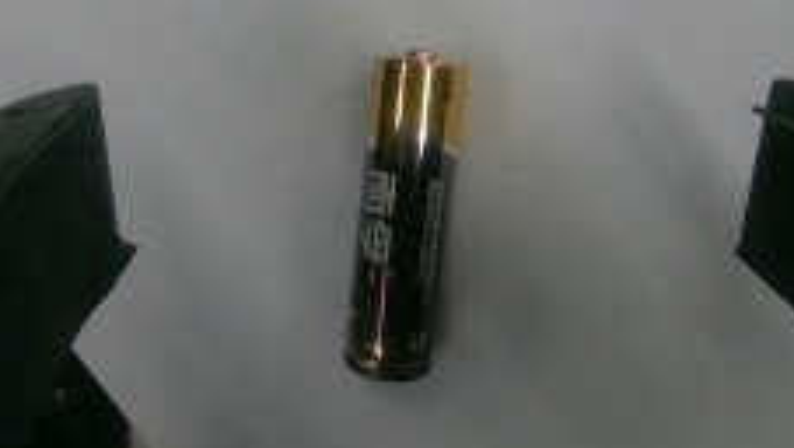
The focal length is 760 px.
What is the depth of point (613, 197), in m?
0.121
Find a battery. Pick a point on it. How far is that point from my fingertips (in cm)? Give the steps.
Where the fingertips would meet: pixel (433, 180), depth ≈ 11.2 cm
Battery: pixel (417, 92), depth ≈ 11.2 cm
Ahead = object depth − fingertip depth = 11.2 − 11.2 = 0.0 cm
Right of the fingertips ≈ -0.2 cm
Down from the fingertips ≈ -1.3 cm
Total distance = √(ahead² + right² + down²) = √(0.0² + (-0.2)² + (-1.3)²) = 1.3 cm
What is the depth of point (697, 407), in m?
0.121
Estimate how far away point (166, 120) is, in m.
0.131
